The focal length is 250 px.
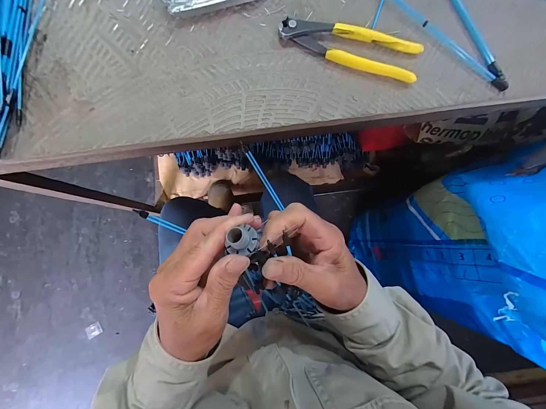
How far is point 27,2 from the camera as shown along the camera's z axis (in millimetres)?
302

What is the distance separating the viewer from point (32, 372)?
3.110 ft

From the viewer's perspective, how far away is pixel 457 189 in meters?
0.464

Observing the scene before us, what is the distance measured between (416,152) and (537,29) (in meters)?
0.523

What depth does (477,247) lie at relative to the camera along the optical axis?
441 mm

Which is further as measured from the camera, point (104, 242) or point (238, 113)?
point (104, 242)

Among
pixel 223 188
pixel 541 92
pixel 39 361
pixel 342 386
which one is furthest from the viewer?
pixel 39 361

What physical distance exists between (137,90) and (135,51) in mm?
50

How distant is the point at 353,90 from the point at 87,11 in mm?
338

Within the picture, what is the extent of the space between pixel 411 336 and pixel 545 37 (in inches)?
15.20

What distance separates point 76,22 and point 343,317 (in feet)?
1.477

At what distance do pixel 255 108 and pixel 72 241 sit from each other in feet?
3.503

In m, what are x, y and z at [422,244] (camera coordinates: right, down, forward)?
(0.337, 0.090, 0.570)

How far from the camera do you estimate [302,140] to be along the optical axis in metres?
0.715

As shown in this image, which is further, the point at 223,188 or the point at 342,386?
the point at 223,188

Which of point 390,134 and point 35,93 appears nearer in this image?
point 35,93

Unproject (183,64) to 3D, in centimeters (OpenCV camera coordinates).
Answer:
(-10.6, -16.7, 30.0)

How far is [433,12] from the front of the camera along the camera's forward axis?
0.304 metres

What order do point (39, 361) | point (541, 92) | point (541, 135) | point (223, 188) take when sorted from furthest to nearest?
point (39, 361)
point (223, 188)
point (541, 135)
point (541, 92)

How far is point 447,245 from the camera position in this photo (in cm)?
49.9

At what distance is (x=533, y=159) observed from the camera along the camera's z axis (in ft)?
1.645

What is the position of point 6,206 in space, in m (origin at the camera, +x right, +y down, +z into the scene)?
(-1.077, 0.010, 1.019)

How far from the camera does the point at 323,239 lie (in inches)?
8.07
